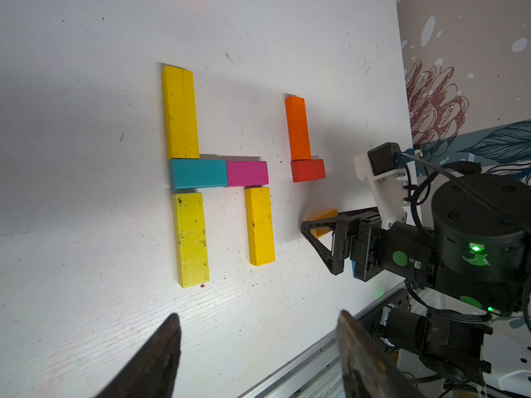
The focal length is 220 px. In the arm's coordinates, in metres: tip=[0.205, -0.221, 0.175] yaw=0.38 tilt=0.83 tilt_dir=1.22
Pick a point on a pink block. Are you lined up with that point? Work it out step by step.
Pink block: at (245, 173)
Spot straight below the gripper: (163, 265)
Error right in the picture ≈ 0.086 m
Error up in the picture ≈ 0.095 m
Picture right, in the arm's axes = (cos(yaw), sin(yaw)) = (cos(0.38), sin(0.38)) = (0.929, 0.371)
Picture up, in the arm's axes = (-sin(yaw), cos(yaw)) = (-0.371, 0.929)
Move = error right × picture right + error up × picture up = 0.086 × (0.929, 0.371) + 0.095 × (-0.371, 0.929) = (0.045, 0.120) m
Goal = tip + move = (0.205, -0.221) + (0.045, 0.120) = (0.250, -0.101) m
Length of the move = √(0.045² + 0.120²) = 0.128 m
Lined up (within 0.02 m)? 0.128 ≥ 0.02, so no
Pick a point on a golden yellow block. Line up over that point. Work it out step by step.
Golden yellow block: at (179, 96)
Spot straight below the gripper: (163, 265)
Error right in the picture ≈ 0.004 m
Error up in the picture ≈ 0.162 m
Picture right, in the arm's axes = (cos(yaw), sin(yaw)) = (cos(0.38), sin(0.38)) = (0.929, 0.371)
Picture up, in the arm's axes = (-sin(yaw), cos(yaw)) = (-0.371, 0.929)
Move = error right × picture right + error up × picture up = 0.004 × (0.929, 0.371) + 0.162 × (-0.371, 0.929) = (-0.056, 0.152) m
Goal = tip + move = (0.205, -0.221) + (-0.056, 0.152) = (0.149, -0.069) m
Length of the move = √((-0.056)² + 0.152²) = 0.162 m
Lined up already (within 0.02 m)? 0.162 ≥ 0.02, so no
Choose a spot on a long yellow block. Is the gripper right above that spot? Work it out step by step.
Long yellow block: at (256, 195)
Spot straight below the gripper: (163, 265)
Error right in the picture ≈ 0.102 m
Error up in the picture ≈ 0.071 m
Picture right, in the arm's axes = (cos(yaw), sin(yaw)) = (cos(0.38), sin(0.38)) = (0.929, 0.371)
Picture up, in the arm's axes = (-sin(yaw), cos(yaw)) = (-0.371, 0.929)
Move = error right × picture right + error up × picture up = 0.102 × (0.929, 0.371) + 0.071 × (-0.371, 0.929) = (0.068, 0.104) m
Goal = tip + move = (0.205, -0.221) + (0.068, 0.104) = (0.273, -0.117) m
Length of the move = √(0.068² + 0.104²) = 0.124 m
Lined up (within 0.02 m)? 0.124 ≥ 0.02, so no
